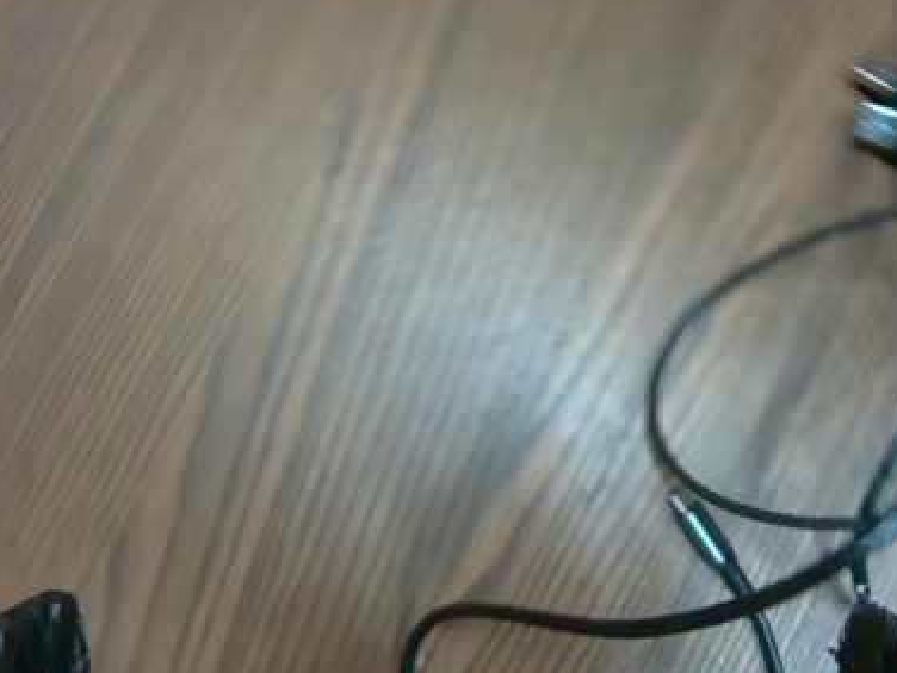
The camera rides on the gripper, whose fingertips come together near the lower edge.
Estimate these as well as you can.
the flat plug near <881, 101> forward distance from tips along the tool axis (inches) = 9.2
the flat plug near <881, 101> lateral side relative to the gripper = right
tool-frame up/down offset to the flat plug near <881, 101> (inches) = 1.3 up
